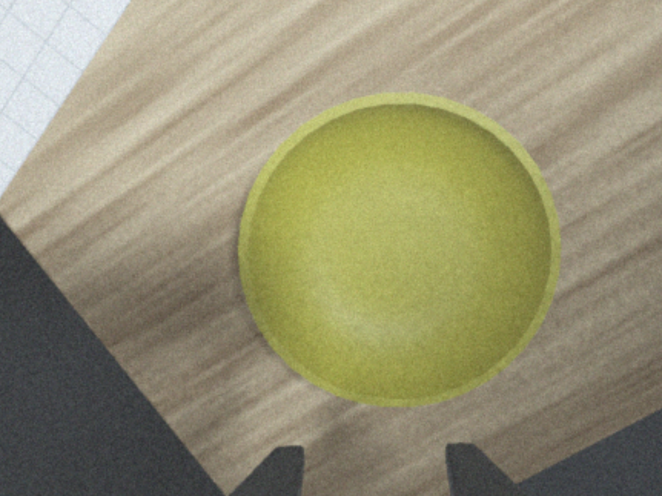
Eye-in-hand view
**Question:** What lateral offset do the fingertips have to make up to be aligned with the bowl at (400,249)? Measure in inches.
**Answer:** Right: 0.4 inches

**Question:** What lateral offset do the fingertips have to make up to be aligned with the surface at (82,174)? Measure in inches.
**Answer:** Left: 3.8 inches

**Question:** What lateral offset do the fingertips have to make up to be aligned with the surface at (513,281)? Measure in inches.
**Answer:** Right: 1.9 inches

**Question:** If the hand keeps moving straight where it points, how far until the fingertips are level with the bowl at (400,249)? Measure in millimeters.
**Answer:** About 116 millimeters

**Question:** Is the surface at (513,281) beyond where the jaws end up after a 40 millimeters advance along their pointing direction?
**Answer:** Yes

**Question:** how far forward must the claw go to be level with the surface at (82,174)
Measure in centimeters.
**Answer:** About 12.7 centimeters

